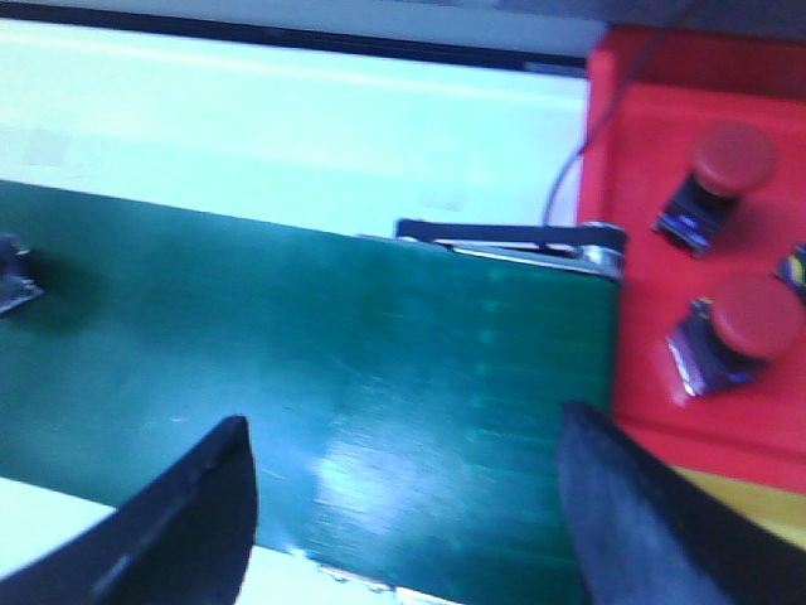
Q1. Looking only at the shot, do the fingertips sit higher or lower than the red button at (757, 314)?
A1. Lower

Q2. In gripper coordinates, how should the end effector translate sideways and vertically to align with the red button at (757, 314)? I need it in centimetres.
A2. Right 15 centimetres, then down 3 centimetres

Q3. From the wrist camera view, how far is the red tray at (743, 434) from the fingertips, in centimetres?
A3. Roughly 27 centimetres

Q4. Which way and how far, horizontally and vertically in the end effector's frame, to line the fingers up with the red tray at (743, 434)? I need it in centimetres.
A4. Right 17 centimetres, then down 11 centimetres

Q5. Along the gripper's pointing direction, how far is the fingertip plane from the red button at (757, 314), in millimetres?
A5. Roughly 149 millimetres

